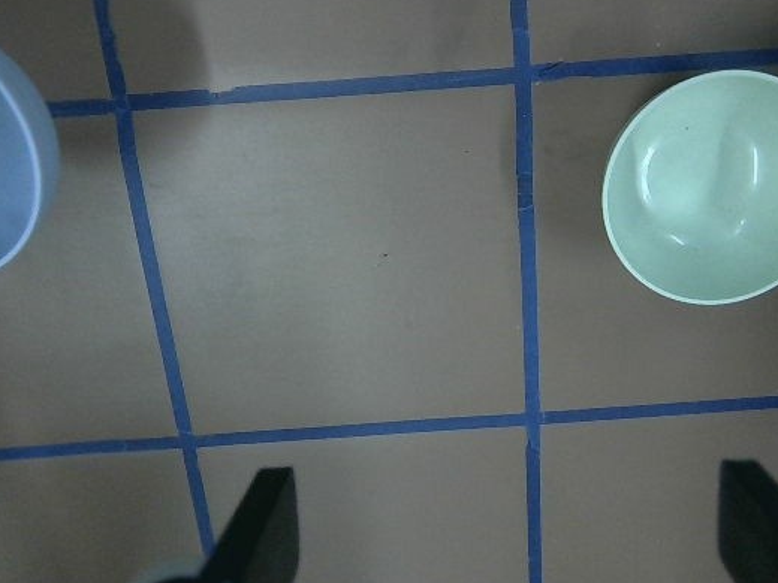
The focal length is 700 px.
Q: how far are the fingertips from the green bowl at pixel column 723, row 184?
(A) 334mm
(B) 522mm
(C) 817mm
(A)
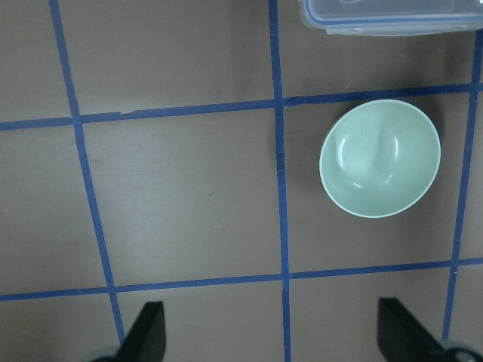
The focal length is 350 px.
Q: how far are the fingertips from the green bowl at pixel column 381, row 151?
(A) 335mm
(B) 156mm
(A)
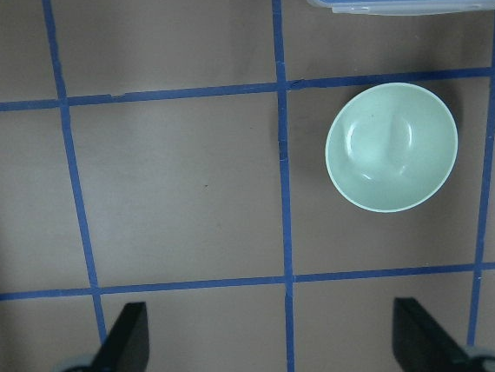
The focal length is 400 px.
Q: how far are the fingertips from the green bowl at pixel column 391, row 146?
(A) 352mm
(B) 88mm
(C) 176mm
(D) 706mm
(A)
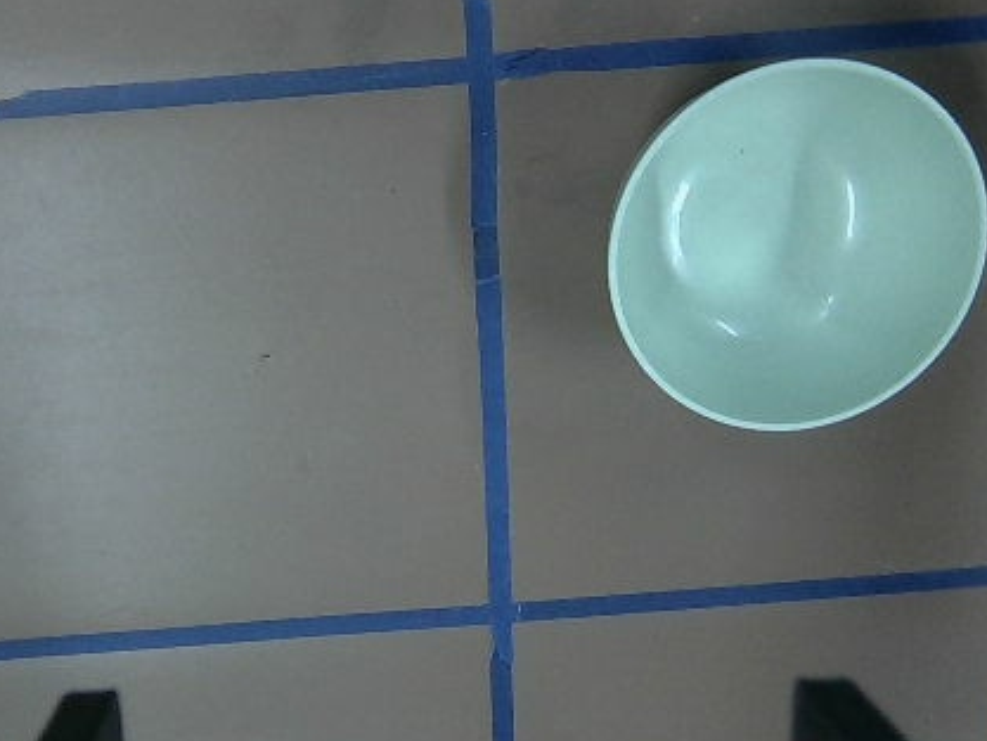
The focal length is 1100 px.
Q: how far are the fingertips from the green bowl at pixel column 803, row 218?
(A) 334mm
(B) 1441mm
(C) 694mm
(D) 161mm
(A)
